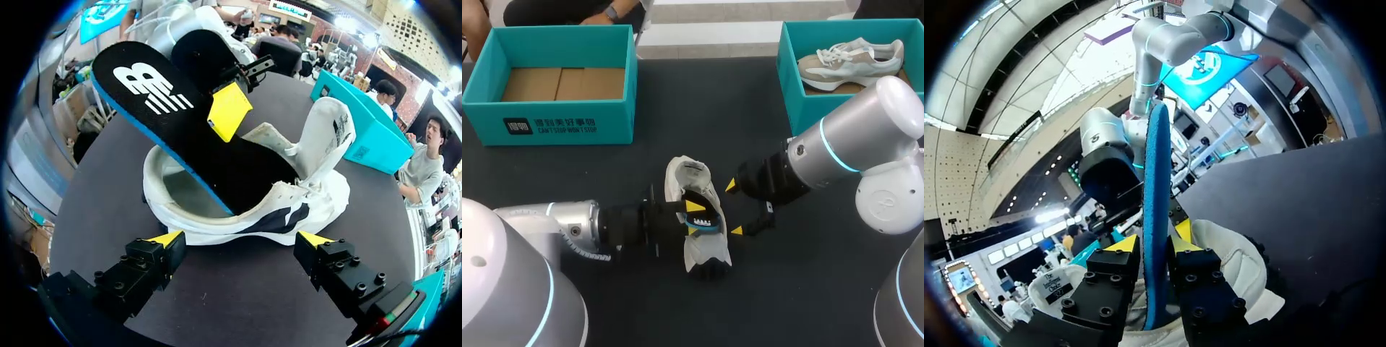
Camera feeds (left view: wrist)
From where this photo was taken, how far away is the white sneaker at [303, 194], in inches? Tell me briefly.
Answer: The camera sees the white sneaker at [303, 194] at a depth of 5.2 in.
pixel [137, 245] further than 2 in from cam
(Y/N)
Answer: Y.
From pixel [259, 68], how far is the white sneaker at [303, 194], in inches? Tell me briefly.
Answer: The distance from pixel [259, 68] to the white sneaker at [303, 194] is 5.4 in.
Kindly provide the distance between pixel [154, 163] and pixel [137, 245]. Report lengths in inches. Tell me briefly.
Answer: The distance of pixel [154, 163] from pixel [137, 245] is about 2.6 in.
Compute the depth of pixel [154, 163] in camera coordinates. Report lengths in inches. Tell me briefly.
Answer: From the lens, pixel [154, 163] is about 4.1 in away.
